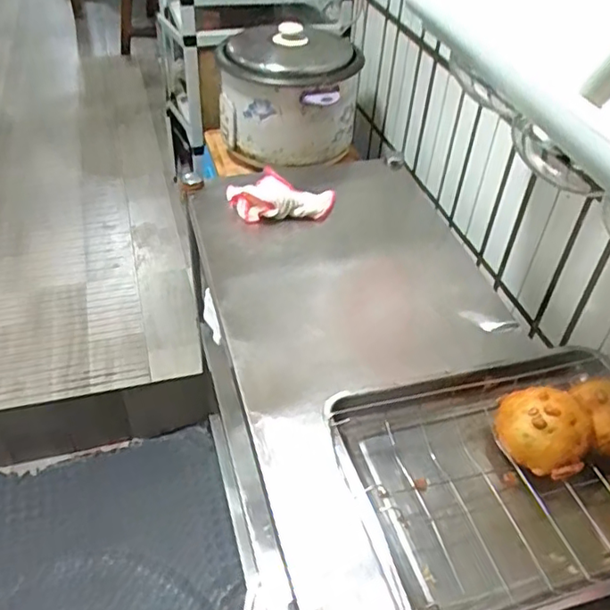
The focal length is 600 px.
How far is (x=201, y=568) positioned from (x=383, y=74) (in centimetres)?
118.6

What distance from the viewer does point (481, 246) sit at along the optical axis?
42.03 inches

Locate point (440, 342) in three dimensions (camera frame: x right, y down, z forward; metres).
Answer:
(0.211, 0.059, 0.942)

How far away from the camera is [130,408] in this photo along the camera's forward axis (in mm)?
1481

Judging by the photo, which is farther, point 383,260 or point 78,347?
point 78,347

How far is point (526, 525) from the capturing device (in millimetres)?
659

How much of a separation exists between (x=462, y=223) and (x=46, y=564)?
114.6 cm

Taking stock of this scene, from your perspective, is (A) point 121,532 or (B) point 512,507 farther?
(A) point 121,532

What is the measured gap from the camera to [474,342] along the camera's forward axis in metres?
0.954

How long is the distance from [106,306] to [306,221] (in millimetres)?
825

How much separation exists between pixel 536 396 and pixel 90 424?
1132mm

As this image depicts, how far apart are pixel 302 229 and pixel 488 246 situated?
324 millimetres

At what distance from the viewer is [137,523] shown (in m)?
1.426

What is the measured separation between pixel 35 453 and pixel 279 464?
0.976 m

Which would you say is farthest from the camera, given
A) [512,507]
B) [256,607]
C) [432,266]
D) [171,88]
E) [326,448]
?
[171,88]

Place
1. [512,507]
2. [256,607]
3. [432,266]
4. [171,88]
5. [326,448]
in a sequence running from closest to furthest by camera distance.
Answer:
[512,507] → [326,448] → [432,266] → [256,607] → [171,88]

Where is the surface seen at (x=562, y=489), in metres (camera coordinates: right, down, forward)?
(0.289, 0.207, 0.676)

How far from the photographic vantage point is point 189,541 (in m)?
1.391

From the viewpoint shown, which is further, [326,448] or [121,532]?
[121,532]

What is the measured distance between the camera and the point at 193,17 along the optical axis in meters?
1.429

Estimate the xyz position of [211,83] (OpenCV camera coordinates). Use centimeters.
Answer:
(-23.3, -55.4, 150.6)

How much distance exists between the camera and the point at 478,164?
1.052 meters

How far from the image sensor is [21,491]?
1.445m
